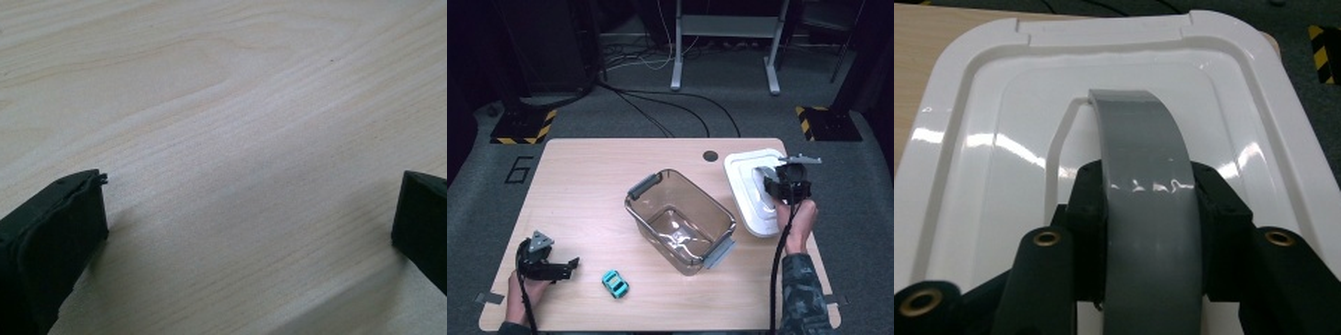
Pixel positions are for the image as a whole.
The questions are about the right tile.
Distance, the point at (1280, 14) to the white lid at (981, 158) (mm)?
1626 mm
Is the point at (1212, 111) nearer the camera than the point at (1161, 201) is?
No
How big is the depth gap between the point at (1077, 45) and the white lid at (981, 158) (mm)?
31 mm
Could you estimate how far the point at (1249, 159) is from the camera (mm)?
177 mm
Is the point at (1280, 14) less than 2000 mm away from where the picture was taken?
Yes
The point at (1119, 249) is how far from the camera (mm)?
78 mm
